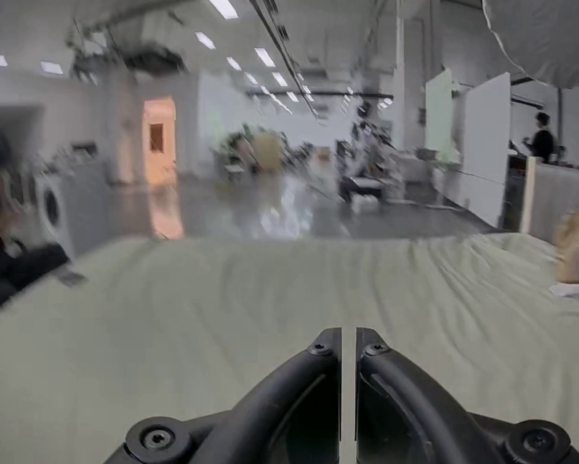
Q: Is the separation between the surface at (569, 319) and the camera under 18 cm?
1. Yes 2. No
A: 2. No
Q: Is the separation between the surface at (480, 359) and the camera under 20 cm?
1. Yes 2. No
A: 2. No
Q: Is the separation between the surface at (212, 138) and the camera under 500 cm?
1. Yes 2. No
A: 2. No
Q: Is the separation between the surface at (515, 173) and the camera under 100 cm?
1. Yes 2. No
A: 2. No
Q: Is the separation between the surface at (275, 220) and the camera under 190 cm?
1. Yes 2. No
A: 2. No
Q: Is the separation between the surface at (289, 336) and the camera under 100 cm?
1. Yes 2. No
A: 1. Yes
